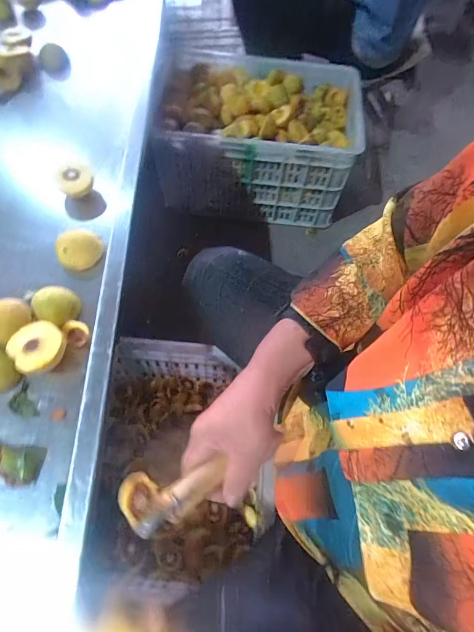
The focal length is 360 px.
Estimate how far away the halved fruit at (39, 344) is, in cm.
42.4
